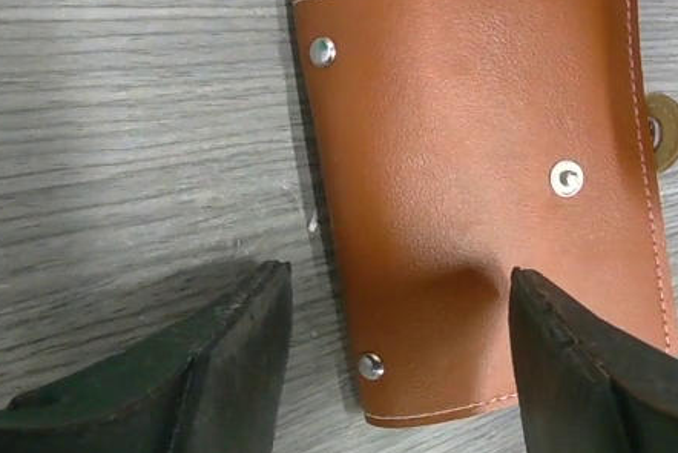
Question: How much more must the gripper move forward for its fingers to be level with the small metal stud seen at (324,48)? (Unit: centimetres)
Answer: Approx. 3.8 cm.

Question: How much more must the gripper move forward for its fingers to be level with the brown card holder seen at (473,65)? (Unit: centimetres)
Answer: Approx. 3.9 cm.

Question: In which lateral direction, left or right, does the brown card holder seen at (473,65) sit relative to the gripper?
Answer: For the brown card holder seen at (473,65), it's right.

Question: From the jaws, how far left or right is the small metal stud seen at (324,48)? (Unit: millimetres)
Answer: For the small metal stud seen at (324,48): 16 mm left.

